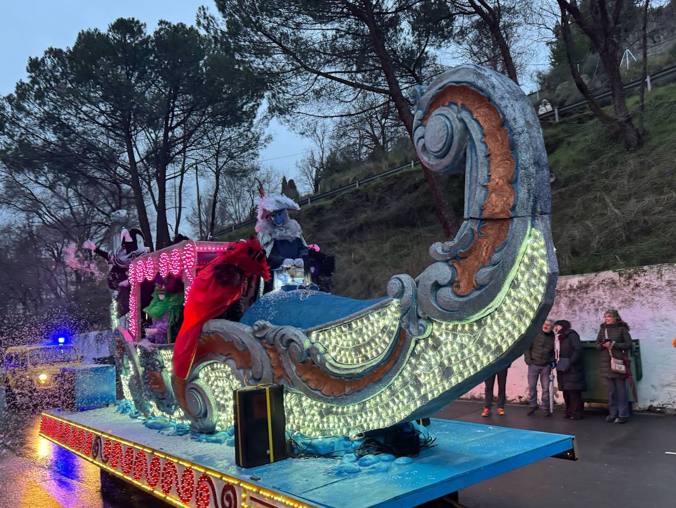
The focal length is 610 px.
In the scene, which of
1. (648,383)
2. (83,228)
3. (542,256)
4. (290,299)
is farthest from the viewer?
(83,228)

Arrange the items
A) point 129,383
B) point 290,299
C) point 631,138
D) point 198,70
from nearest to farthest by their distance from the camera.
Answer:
point 290,299 → point 129,383 → point 631,138 → point 198,70

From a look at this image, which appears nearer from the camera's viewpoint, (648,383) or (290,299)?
(290,299)

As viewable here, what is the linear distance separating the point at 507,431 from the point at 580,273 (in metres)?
6.37

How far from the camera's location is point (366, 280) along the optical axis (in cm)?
1739

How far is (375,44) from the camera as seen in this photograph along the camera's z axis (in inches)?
543

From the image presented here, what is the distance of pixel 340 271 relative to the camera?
18901 millimetres

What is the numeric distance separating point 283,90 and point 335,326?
13.1 meters

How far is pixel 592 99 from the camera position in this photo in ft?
48.3

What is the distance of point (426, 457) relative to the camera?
374 cm

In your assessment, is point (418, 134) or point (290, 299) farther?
point (290, 299)

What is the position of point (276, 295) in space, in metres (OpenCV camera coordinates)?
(-0.50, 0.34, 5.05)

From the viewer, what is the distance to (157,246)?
876 inches

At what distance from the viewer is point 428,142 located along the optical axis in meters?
3.49

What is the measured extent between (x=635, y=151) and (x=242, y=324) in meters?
12.2

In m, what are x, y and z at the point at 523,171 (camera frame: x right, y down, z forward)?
(0.96, -0.43, 3.15)

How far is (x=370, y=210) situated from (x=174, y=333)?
54.5ft

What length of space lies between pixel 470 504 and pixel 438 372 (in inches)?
95.4

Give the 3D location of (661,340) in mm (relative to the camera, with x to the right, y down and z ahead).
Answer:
(4473, 1200, 8309)

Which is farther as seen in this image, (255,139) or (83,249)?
(83,249)

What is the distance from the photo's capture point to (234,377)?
4.87 m

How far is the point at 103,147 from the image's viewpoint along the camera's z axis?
790 inches

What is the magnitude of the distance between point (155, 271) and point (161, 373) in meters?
1.16
